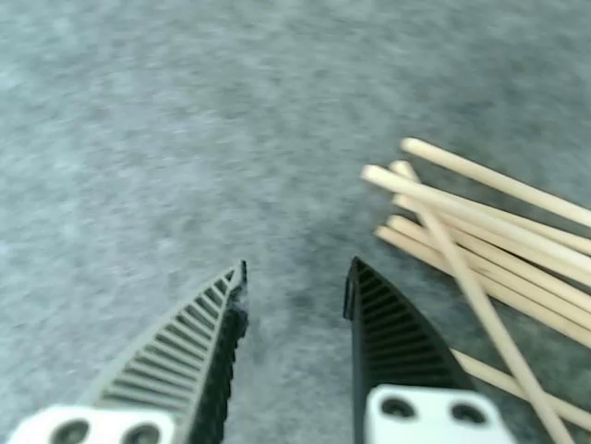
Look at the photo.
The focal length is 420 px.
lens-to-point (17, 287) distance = 15 centimetres
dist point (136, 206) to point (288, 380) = 8 centimetres
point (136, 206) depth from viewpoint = 15 centimetres
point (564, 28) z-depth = 14 centimetres
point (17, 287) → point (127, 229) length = 5 centimetres
